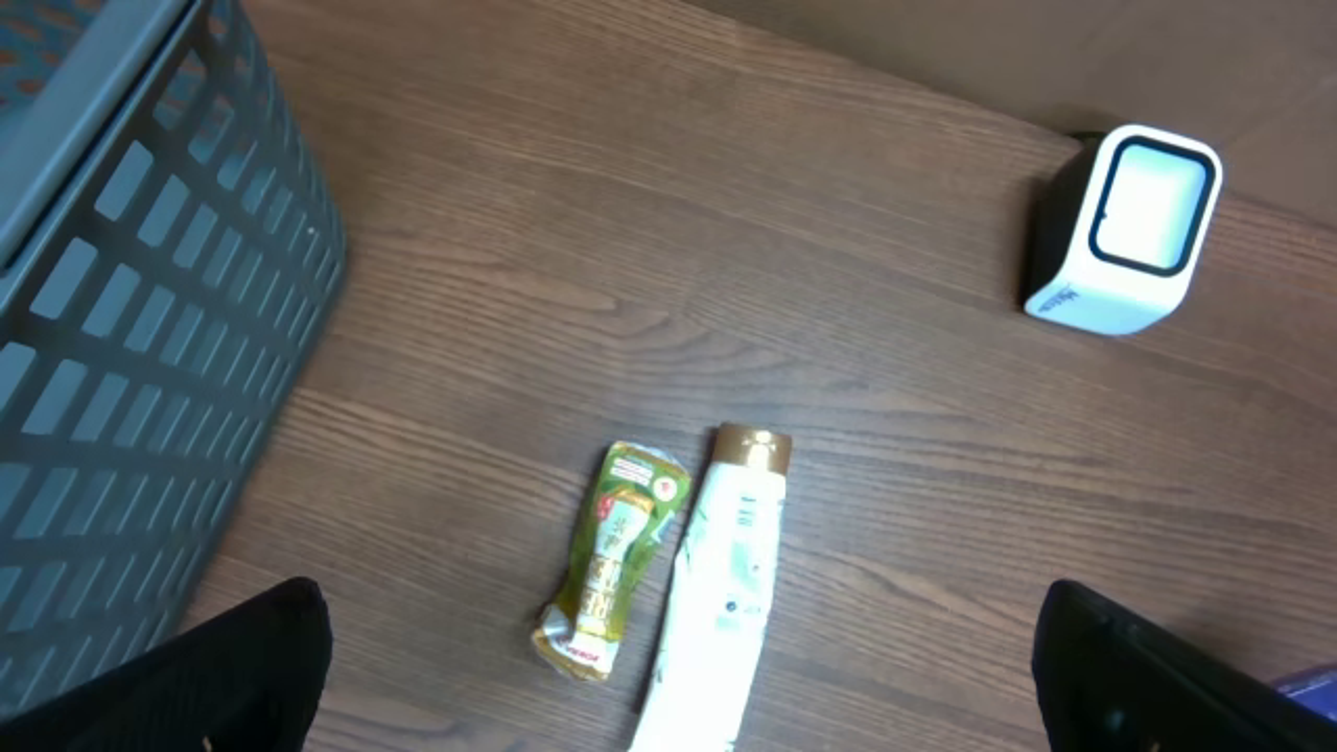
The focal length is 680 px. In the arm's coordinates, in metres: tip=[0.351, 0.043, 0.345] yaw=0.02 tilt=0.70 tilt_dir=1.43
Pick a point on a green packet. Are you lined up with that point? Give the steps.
Green packet: at (613, 554)
Going straight down, the gripper lands at: (595, 560)
Gap right in the picture ≈ 0.009 m
Gap up in the picture ≈ 0.004 m
Picture right, in the arm's axes = (cos(yaw), sin(yaw)) = (cos(0.02), sin(0.02)) = (1.000, 0.020)
Picture up, in the arm's axes = (-sin(yaw), cos(yaw)) = (-0.020, 1.000)
Move = gap right × picture right + gap up × picture up = 0.009 × (1.000, 0.020) + 0.004 × (-0.020, 1.000) = (0.009, 0.004) m
Goal = tip + move = (0.351, 0.043) + (0.009, 0.004) = (0.360, 0.047) m
Distance to move = √(0.009² + 0.004²) = 0.010 m
Lined up (within 0.02 m)? 0.010 < 0.02, so yes
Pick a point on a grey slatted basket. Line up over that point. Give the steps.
Grey slatted basket: at (126, 314)
Going straight down, the gripper lands at: (595, 560)
Gap right in the picture ≈ -0.176 m
Gap up in the picture ≈ 0.088 m
Picture right, in the arm's axes = (cos(yaw), sin(yaw)) = (cos(0.02), sin(0.02)) = (1.000, 0.020)
Picture up, in the arm's axes = (-sin(yaw), cos(yaw)) = (-0.020, 1.000)
Move = gap right × picture right + gap up × picture up = -0.176 × (1.000, 0.020) + 0.088 × (-0.020, 1.000) = (-0.178, 0.084) m
Goal = tip + move = (0.351, 0.043) + (-0.178, 0.084) = (0.173, 0.127) m
Distance to move = √((-0.178)² + 0.084²) = 0.197 m
Lined up to begin with (within 0.02 m)? 0.197 ≥ 0.02, so no
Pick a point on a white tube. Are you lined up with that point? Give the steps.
White tube: at (713, 606)
Going straight down, the gripper lands at: (595, 560)
Gap right in the picture ≈ 0.071 m
Gap up in the picture ≈ -0.026 m
Picture right, in the arm's axes = (cos(yaw), sin(yaw)) = (cos(0.02), sin(0.02)) = (1.000, 0.020)
Picture up, in the arm's axes = (-sin(yaw), cos(yaw)) = (-0.020, 1.000)
Move = gap right × picture right + gap up × picture up = 0.071 × (1.000, 0.020) + (-0.026) × (-0.020, 1.000) = (0.072, -0.025) m
Goal = tip + move = (0.351, 0.043) + (0.072, -0.025) = (0.423, 0.018) m
Distance to move = √(0.072² + (-0.025)²) = 0.076 m
Lined up (within 0.02 m)? 0.076 ≥ 0.02, so no
